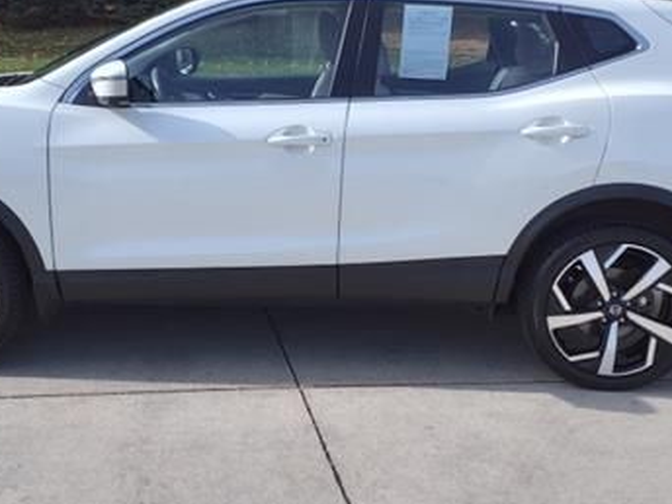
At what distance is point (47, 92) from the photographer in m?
4.42

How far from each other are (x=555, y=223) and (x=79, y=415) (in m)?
2.11

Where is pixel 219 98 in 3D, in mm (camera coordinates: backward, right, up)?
(-4507, -492, 649)

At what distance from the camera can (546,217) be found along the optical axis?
450 centimetres

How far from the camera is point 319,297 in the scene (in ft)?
15.1

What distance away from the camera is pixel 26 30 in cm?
2451

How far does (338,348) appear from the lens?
5.09m

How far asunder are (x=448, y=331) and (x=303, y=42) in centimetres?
171

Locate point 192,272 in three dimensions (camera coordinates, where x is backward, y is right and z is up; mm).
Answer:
(-4477, -604, -86)

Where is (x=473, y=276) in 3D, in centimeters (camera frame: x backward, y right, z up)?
(-457, 58, -10)

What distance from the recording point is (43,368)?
15.5 feet

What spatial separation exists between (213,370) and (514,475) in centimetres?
151

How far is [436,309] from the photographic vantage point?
5.73 m

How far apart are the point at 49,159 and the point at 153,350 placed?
111 cm

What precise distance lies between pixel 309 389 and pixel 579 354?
1158 mm

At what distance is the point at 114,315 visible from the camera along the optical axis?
18.0 ft

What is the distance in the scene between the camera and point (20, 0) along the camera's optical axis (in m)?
24.1

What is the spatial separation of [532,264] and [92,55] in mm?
2069
